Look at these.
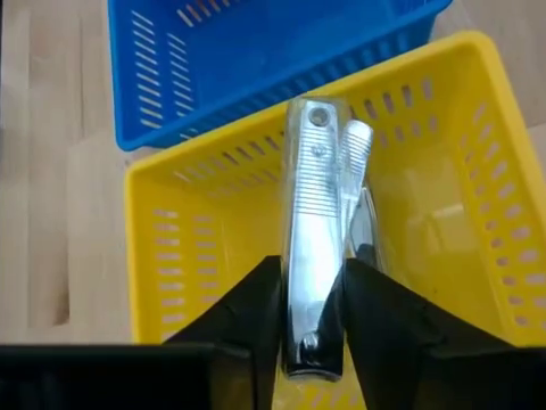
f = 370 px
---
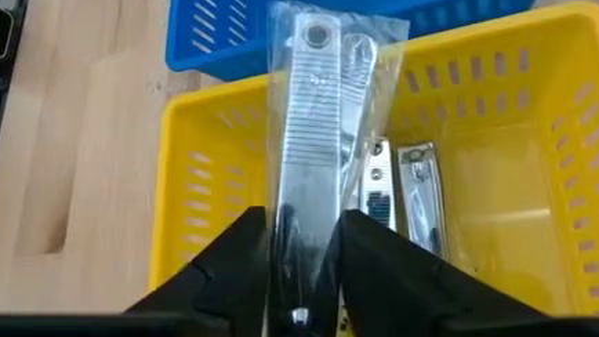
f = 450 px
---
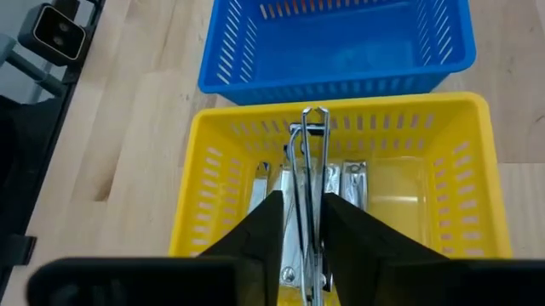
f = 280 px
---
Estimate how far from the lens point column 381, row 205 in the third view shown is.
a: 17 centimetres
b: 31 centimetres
a: 17 centimetres
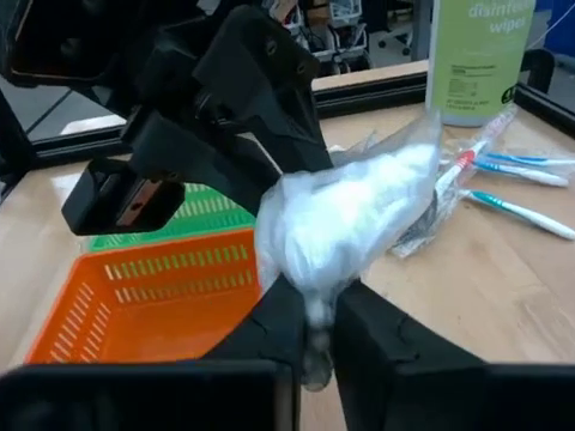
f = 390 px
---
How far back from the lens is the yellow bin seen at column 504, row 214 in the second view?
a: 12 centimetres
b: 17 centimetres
b: 17 centimetres
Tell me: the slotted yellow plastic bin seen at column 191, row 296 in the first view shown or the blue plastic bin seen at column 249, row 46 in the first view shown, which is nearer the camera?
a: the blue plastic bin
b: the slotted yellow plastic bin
b: the slotted yellow plastic bin
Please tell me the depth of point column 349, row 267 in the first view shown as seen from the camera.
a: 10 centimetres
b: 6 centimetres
a: 10 centimetres
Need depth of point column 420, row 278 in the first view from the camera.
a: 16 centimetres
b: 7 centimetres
a: 16 centimetres
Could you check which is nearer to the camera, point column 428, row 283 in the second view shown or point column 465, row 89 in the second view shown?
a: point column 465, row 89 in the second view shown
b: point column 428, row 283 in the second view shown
b: point column 428, row 283 in the second view shown
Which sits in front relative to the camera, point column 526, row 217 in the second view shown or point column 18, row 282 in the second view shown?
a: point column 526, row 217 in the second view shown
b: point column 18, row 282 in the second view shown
a: point column 526, row 217 in the second view shown
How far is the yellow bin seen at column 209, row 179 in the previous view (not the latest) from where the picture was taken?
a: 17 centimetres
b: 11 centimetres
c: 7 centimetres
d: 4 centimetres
a: 17 centimetres
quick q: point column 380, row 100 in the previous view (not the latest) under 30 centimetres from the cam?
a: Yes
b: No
a: Yes
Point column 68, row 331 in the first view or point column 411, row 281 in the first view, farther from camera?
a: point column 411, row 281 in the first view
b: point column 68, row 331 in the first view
b: point column 68, row 331 in the first view
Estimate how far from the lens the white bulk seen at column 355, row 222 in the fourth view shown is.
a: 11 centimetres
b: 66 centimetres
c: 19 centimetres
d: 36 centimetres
a: 11 centimetres
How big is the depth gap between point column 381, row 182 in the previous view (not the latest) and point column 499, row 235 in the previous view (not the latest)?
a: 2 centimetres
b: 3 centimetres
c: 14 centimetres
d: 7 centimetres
d: 7 centimetres
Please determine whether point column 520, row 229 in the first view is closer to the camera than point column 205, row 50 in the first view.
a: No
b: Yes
b: Yes
